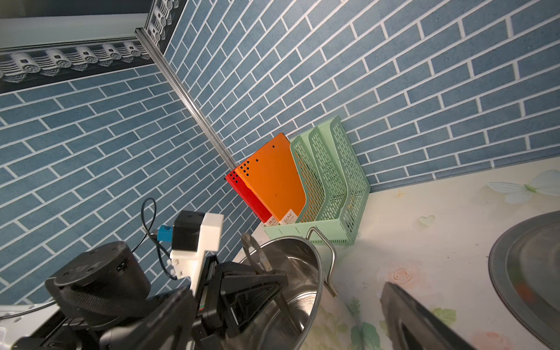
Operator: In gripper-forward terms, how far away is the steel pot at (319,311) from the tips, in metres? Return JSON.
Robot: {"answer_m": 0.104}
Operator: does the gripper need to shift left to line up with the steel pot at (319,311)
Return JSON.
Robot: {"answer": false}
